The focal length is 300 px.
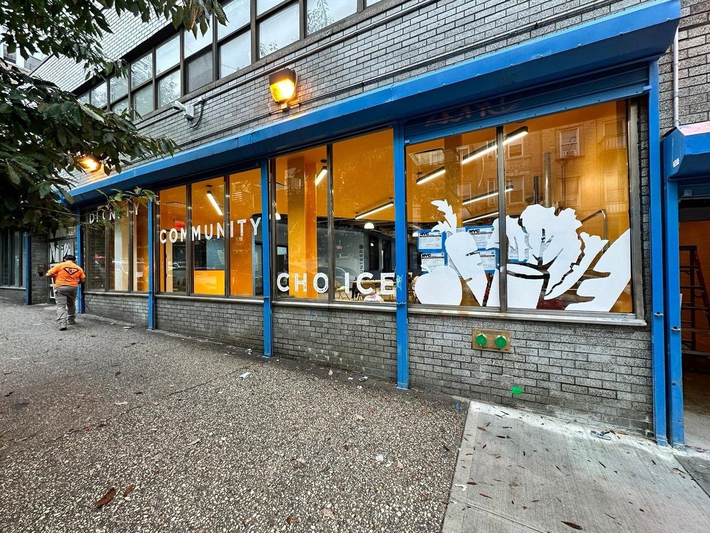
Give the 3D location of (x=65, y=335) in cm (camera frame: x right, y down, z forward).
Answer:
(-619, 147, 644)

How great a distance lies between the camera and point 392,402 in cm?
349

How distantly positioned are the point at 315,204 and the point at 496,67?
3.16 meters

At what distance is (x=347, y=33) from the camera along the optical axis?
441 cm

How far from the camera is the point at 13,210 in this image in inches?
96.7

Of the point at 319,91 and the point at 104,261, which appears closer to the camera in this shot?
the point at 319,91

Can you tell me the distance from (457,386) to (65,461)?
3794 millimetres

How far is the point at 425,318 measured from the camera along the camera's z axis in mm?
3850

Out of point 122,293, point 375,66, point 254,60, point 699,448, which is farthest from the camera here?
point 122,293

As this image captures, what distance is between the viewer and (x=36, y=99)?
249 centimetres

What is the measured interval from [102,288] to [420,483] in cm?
1014

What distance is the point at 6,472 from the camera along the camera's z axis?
230 cm

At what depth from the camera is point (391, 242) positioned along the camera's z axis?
167 inches

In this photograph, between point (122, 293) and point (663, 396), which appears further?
point (122, 293)

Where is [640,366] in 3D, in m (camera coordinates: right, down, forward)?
(2.76, 0.96, 2.91)

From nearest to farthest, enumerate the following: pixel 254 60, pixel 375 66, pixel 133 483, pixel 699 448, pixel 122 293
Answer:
pixel 133 483, pixel 699 448, pixel 375 66, pixel 254 60, pixel 122 293

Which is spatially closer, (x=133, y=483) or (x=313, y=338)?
(x=133, y=483)

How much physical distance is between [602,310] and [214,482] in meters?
3.90

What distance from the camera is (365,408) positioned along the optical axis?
131 inches

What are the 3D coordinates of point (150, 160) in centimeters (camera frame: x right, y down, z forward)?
(-466, -242, 686)

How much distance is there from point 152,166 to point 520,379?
7469 millimetres

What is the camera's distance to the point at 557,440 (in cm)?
278

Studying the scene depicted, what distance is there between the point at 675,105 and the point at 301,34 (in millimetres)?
4942
